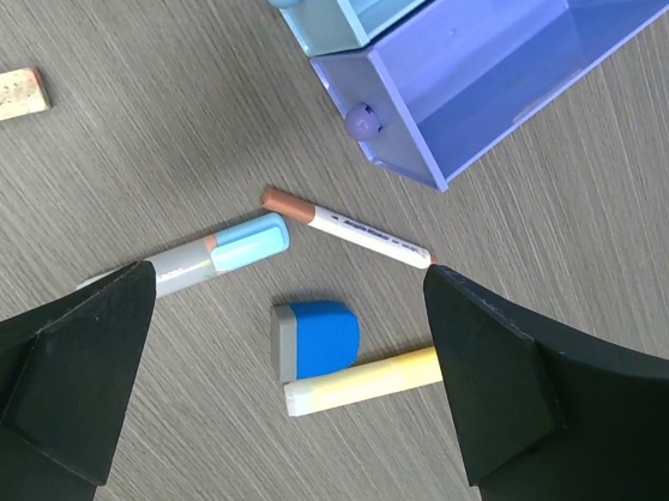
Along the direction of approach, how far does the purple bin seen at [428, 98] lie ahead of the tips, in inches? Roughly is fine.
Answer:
6
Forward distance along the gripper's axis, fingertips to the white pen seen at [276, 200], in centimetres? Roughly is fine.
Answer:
9
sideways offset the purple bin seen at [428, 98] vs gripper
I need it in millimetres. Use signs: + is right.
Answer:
+83
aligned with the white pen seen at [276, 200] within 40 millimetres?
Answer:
no
